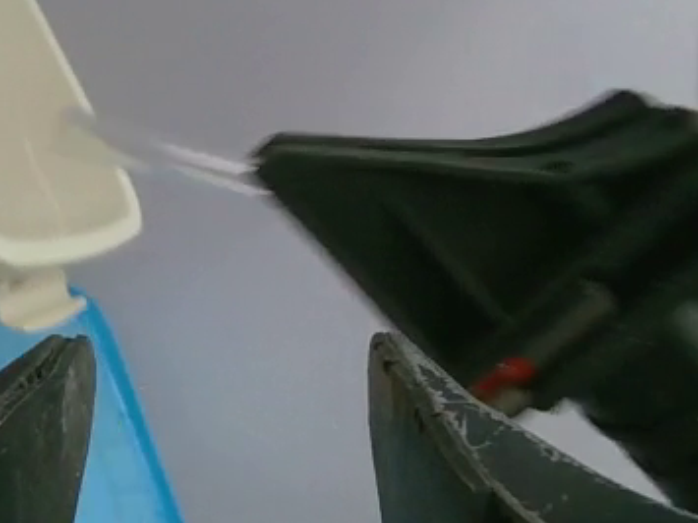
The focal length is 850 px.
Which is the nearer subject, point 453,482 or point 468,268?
point 453,482

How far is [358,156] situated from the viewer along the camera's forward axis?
9.02 inches

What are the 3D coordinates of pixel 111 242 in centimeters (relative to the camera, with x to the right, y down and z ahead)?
(-12.5, -1.0, 43.4)

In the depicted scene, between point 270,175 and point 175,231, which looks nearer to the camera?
point 270,175

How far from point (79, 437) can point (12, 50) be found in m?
0.46

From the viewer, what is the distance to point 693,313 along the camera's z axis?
0.24 m

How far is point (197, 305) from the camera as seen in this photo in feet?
2.64

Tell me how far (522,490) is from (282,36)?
0.75m

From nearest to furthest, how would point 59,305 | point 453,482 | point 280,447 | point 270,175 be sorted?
point 453,482 < point 270,175 < point 59,305 < point 280,447

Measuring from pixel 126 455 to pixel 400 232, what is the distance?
21.32 inches

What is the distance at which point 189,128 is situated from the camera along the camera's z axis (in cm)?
80.3

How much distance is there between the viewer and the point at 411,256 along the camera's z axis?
240 millimetres

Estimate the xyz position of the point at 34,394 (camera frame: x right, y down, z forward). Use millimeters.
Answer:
(-41, 17, 109)

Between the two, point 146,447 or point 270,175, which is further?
point 146,447

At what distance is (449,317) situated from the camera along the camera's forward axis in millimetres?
243

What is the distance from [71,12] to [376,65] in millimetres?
315

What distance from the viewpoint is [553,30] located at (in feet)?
2.48

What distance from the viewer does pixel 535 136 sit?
252 millimetres

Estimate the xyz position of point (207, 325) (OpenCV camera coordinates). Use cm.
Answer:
(-13.6, 6.0, 80.4)

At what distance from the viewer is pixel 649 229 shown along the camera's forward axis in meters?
0.23

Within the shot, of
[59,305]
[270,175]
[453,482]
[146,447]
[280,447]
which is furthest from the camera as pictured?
[280,447]

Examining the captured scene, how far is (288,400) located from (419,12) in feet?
1.24

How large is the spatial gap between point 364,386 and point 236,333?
12.9cm
